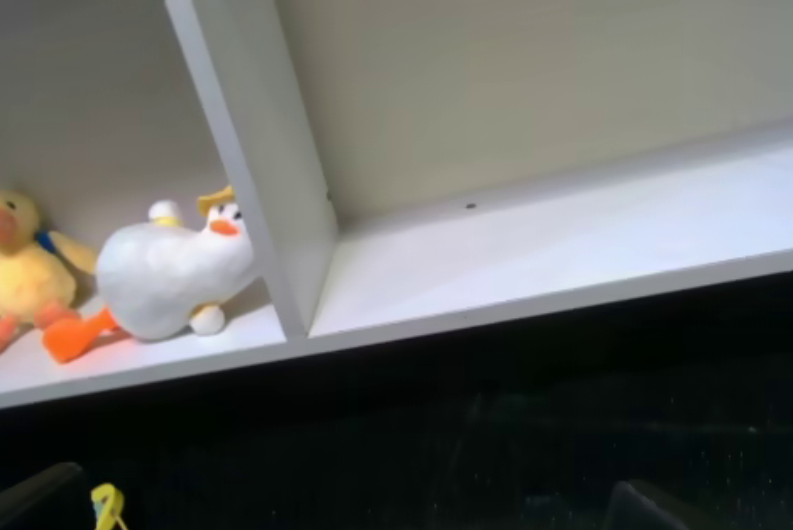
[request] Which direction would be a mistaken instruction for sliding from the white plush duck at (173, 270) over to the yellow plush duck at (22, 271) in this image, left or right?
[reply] Right.
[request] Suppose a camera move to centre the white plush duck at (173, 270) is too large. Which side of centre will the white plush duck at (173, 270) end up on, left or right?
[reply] Right.
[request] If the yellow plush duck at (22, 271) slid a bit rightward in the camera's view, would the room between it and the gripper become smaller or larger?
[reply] Smaller.
